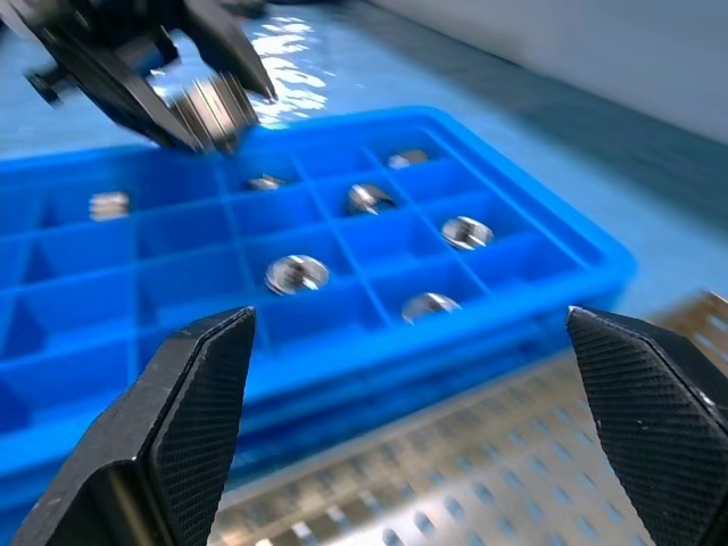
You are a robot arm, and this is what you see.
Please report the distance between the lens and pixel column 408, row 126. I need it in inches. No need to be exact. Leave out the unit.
14
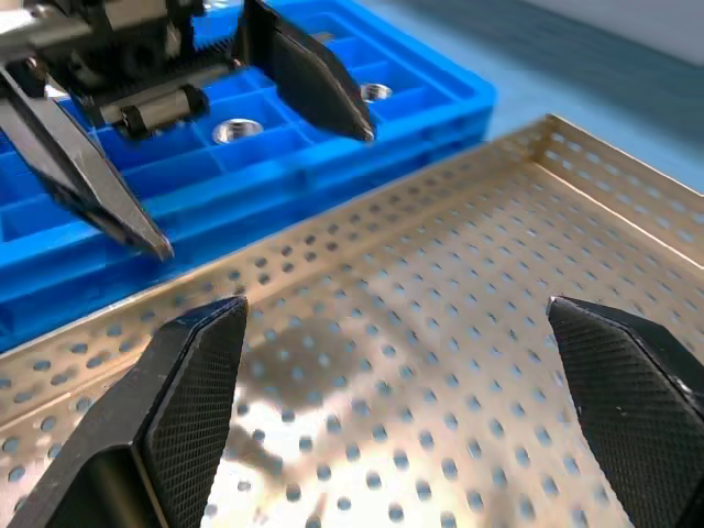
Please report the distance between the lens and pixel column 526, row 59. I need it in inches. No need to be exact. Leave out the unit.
17
